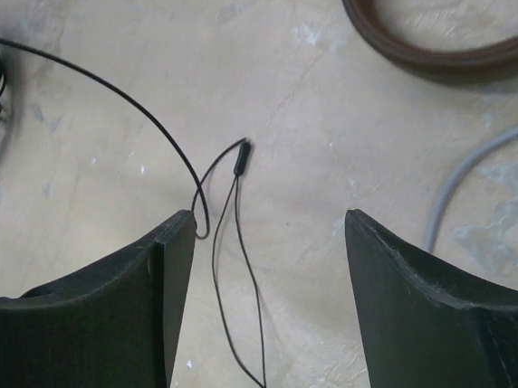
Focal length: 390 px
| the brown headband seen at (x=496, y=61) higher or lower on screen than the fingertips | higher |
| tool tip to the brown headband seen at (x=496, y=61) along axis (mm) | 76 |
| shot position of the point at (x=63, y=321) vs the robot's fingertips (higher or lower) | lower |
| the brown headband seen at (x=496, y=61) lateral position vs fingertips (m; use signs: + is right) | 0.11 |
